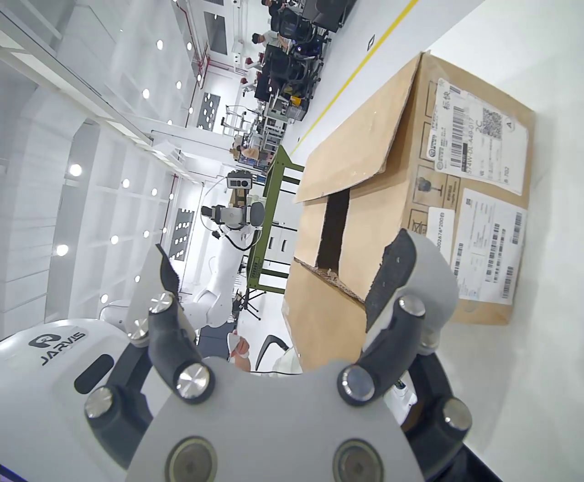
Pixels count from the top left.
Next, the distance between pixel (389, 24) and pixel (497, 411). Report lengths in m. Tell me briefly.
Roughly 2.5 m in a straight line.
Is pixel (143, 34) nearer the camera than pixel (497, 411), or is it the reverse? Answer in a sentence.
It looks like pixel (497, 411) is nearer.
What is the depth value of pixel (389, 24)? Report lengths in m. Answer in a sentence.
The depth is 1.6 m.
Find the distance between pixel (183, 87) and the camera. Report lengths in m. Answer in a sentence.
I'd estimate 6.4 m.
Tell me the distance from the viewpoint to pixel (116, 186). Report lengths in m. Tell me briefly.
Roughly 5.3 m from the viewpoint.
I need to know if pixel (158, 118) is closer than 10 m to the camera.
Yes
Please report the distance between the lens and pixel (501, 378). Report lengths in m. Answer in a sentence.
That's 0.2 m.
